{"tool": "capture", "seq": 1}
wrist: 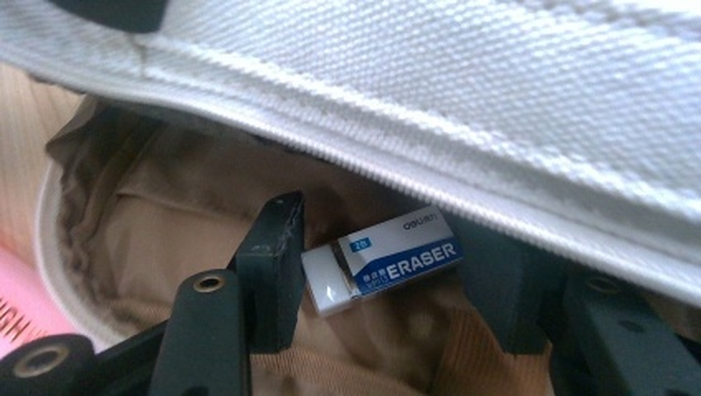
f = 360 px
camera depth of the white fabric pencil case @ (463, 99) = 53 mm
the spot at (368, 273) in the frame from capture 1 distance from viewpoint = 82 mm
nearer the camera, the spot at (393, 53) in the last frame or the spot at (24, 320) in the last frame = The spot at (393, 53) in the last frame
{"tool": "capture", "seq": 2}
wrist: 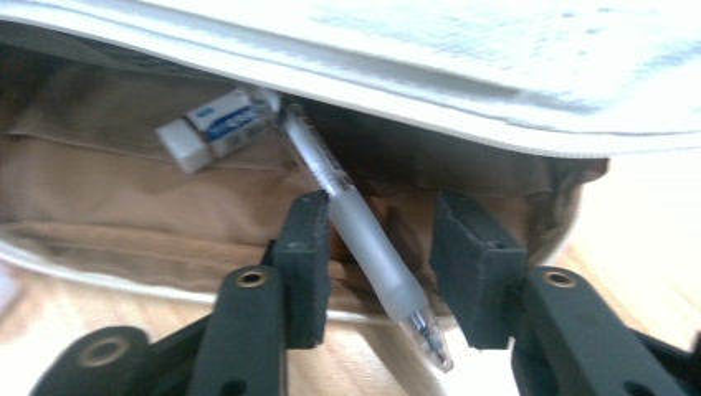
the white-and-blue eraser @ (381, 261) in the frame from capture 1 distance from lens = 83 mm
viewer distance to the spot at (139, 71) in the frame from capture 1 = 67 mm
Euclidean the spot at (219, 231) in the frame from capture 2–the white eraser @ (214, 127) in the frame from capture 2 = 37 mm
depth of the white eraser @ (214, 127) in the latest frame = 129 mm
